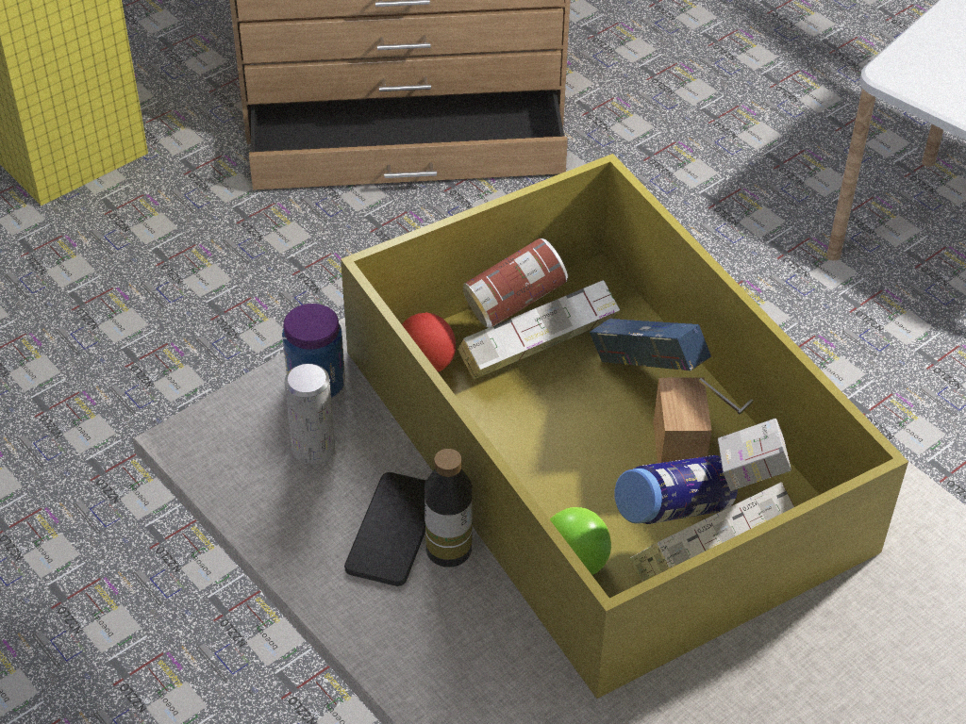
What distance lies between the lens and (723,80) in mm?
3923

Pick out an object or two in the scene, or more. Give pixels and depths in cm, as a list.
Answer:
- box [538, 329]: 223.3 cm
- block [681, 419]: 207.6 cm

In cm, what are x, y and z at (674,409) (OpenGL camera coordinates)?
(22.9, -5.7, -208.7)

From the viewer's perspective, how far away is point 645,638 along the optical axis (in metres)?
1.882

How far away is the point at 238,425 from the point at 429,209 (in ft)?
4.954

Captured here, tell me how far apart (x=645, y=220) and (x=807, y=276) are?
1.333 meters

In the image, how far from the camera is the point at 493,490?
6.431 feet

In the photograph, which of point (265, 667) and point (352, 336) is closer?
point (352, 336)

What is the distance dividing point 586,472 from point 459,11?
65.69 inches

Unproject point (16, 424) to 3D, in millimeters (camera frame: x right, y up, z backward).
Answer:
(-863, -116, -3217)

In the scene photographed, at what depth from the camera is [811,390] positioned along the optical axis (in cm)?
203.5

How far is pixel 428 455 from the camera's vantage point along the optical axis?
2.124 metres

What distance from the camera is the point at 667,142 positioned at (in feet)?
12.386

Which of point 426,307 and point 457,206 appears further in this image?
point 457,206

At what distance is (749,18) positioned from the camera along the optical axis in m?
4.081

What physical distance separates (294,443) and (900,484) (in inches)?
28.26

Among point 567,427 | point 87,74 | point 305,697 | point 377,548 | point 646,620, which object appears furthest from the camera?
point 87,74

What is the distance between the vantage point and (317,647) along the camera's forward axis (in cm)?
197.8
